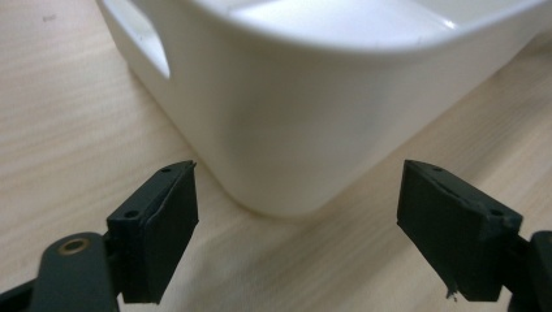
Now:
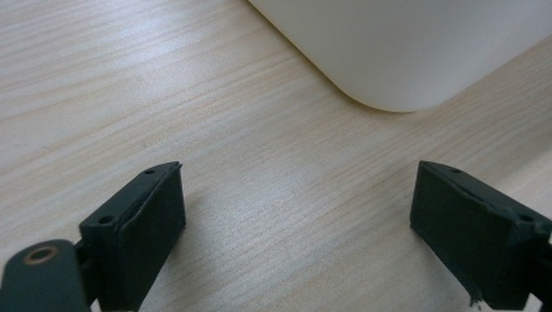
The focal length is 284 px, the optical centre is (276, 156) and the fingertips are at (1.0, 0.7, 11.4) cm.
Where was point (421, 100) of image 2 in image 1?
[302, 204]
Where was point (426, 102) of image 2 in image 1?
[306, 206]
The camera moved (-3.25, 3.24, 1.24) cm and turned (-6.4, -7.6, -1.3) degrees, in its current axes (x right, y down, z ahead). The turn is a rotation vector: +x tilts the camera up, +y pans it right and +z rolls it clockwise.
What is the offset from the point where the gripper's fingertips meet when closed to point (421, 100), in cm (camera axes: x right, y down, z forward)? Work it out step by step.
Match in image 1: (302, 204)
Lens distortion: small
Without the rotation = (302, 204) rotated by (6.4, 7.6, 1.3) degrees = (339, 173)
Parallax in x = 339 - 421 = -82 px
Pixels from centre = 339 - 276 = 63 px
Depth = (focal length * move right - pixels from centre * move ahead) / parallax = (284 * (-3.25) - 63 * 1.24) / (-82) = (-923 - 78.12) / (-82) = -1001.12 / (-82) = 12.2 cm
Right of the camera = (x - centre x) * depth / focal length = (421 - 276) * 12.2 / 284 = 6.2 cm
Down from the camera = (y - centre y) * depth / focal length = (100 - 156) * 12.2 / 284 = -2.4 cm
From the fingertips = (right, down, depth) - fingertips = (6.2, -2.4, 12.2) - (1.0, 0.7, 11.4) = (5.2, -3.1, 0.8) cm
Between the fingers? no
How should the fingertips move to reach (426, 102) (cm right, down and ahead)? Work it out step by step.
Match in image 1: (306, 206)
Lens distortion: small
Without the rotation = (306, 206) rotated by (6.4, 7.6, 1.3) degrees = (343, 176)
Parallax in x = 343 - 426 = -83 px
Pixels from centre = 343 - 276 = 67 px
Depth = (focal length * move right - pixels from centre * move ahead) / parallax = (284 * (-3.25) - 67 * 1.24) / (-83) = (-923 - 83.08) / (-83) = -1006.08 / (-83) = 12.1 cm
Right of the camera = (x - centre x) * depth / focal length = (426 - 276) * 12.1 / 284 = 6.4 cm
Down from the camera = (y - centre y) * depth / focal length = (102 - 156) * 12.1 / 284 = -2.3 cm
From the fingertips = (right, down, depth) - fingertips = (6.4, -2.3, 12.1) - (1.0, 0.7, 11.4) = (5.4, -3.0, 0.7) cm
Between the fingers? no
